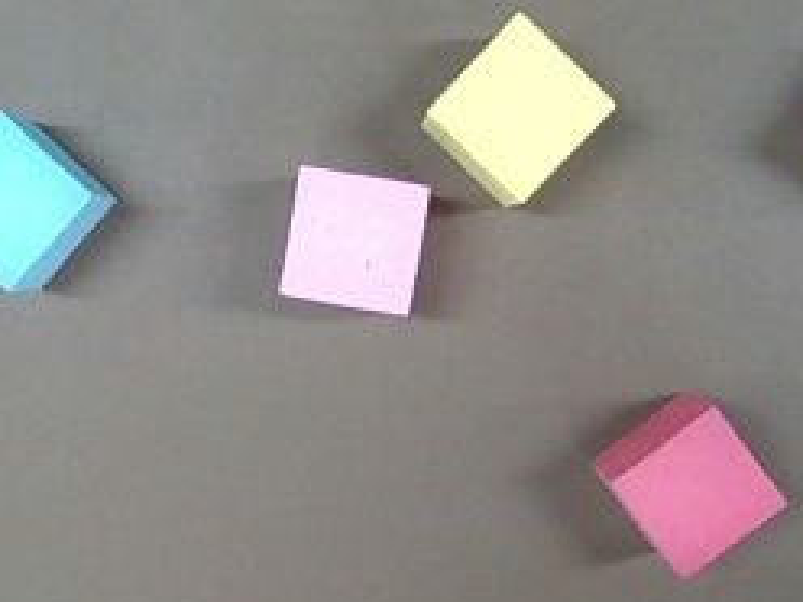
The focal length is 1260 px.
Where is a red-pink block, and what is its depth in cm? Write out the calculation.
Location: (681, 470)
Endpoints: (645, 423), (735, 542)
Size in the image = sqrt((735 - 645)^2 + (542 - 423)^2) = 149 px
Actual size: about 6.9 cm
Depth = focal length * actual size / size in the image = 1260 * 6.9 / 149 = 58.3 cm
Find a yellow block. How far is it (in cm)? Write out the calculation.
Location: (522, 105)
Endpoints: (463, 164), (569, 59)
Size in the image = sqrt((569 - 463)^2 + (164 - 59)^2) = 149 px
Actual size: about 6.6 cm
Depth = focal length * actual size / size in the image = 1260 * 6.6 / 149 = 55.8 cm
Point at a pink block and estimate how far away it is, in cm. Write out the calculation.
Location: (357, 228)
Endpoints: (288, 229), (419, 251)
Size in the image = sqrt((419 - 288)^2 + (251 - 229)^2) = 133 px
Actual size: about 6.0 cm
Depth = focal length * actual size / size in the image = 1260 * 6.0 / 133 = 56.8 cm
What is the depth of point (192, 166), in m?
0.632
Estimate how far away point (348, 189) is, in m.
0.569
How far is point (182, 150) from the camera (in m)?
0.631
